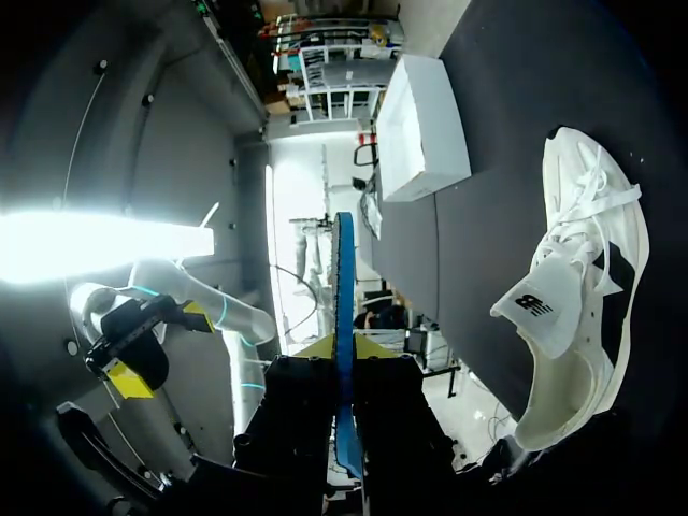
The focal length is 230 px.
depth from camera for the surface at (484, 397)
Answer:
1239 mm
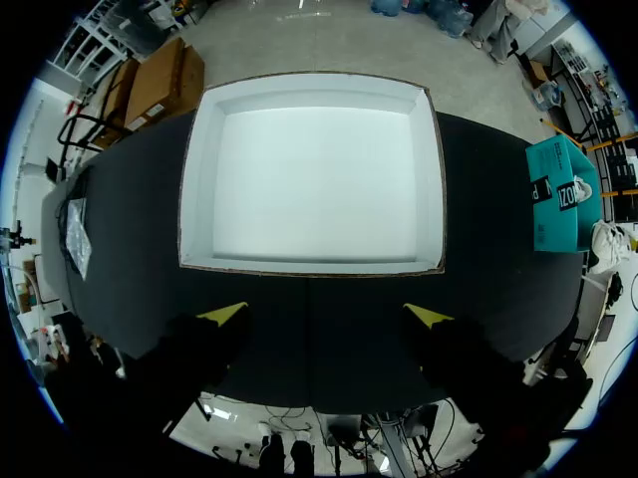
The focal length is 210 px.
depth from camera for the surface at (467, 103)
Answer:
1065 mm
